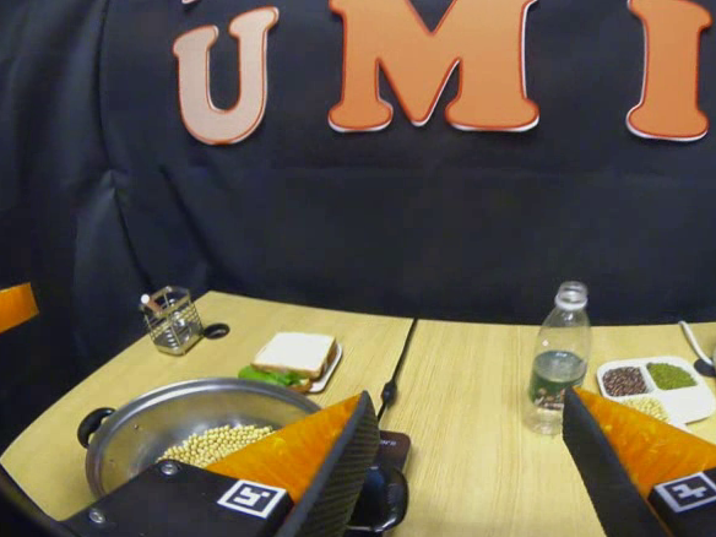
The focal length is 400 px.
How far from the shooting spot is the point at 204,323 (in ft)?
2.38

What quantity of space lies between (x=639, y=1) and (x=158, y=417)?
95.7 cm

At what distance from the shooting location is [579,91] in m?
0.50

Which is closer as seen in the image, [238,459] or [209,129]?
[238,459]

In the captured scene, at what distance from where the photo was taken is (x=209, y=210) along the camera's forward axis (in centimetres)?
81.3

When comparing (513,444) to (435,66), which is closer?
(513,444)

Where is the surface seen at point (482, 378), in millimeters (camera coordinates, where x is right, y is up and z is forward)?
(169, -183, 526)

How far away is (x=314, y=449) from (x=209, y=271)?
87.9cm

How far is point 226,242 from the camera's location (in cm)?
83.5

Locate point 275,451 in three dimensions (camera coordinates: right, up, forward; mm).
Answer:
(-30, -65, 110)

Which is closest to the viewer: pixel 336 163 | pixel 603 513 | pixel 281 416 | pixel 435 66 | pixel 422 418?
pixel 603 513

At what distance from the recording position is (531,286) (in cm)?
67.5

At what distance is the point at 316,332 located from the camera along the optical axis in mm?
684

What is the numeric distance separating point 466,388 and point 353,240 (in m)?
0.37

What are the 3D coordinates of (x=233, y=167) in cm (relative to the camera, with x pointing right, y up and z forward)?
(-26.1, 21.8, 74.6)

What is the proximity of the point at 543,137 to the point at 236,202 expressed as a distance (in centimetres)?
60.6

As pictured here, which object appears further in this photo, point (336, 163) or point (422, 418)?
point (336, 163)

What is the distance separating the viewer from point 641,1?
1.218 feet

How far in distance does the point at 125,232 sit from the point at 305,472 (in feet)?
2.79

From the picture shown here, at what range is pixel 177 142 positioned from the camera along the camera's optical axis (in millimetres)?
764

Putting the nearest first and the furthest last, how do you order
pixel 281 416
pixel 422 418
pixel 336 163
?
1. pixel 281 416
2. pixel 422 418
3. pixel 336 163

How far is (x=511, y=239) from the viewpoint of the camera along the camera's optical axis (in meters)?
0.65

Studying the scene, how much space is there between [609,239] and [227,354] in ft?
2.29
